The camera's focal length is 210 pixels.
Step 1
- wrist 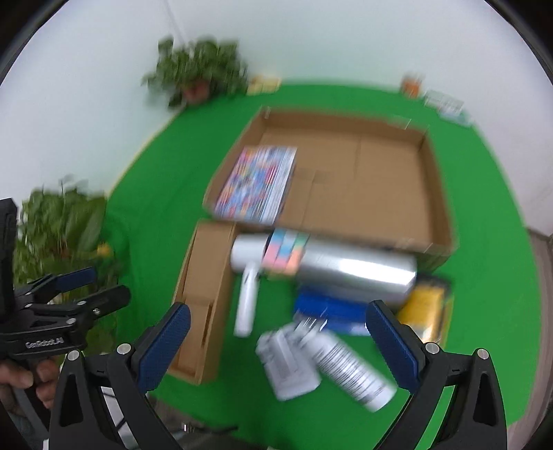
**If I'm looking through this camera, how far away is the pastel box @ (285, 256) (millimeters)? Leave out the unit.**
326

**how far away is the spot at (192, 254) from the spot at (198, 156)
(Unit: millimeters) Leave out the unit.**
351

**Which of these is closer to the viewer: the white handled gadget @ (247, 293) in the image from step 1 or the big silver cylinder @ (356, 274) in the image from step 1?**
big silver cylinder

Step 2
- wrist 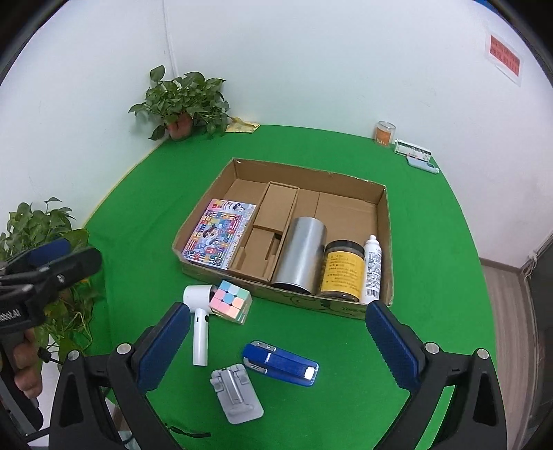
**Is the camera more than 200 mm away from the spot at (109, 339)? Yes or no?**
yes

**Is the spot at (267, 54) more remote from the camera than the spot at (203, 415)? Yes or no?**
yes

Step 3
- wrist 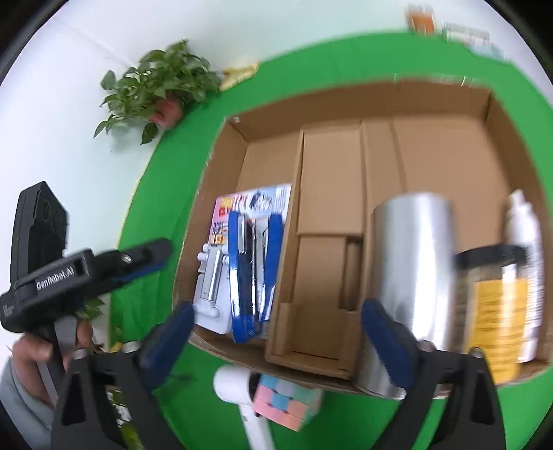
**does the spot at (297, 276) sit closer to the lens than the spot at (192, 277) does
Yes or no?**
yes

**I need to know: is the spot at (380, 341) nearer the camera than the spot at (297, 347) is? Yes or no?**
yes

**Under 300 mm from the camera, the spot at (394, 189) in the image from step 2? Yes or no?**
no

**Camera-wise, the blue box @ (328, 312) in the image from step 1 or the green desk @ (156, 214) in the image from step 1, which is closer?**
blue box

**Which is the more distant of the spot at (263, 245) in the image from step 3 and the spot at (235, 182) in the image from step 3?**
spot at (235, 182) in the image from step 3

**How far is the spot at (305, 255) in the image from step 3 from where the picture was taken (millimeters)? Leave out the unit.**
189

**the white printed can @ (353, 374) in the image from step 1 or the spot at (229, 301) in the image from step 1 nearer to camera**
white printed can @ (353, 374) in the image from step 1

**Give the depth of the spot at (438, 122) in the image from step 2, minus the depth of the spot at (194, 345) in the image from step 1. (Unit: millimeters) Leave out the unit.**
288

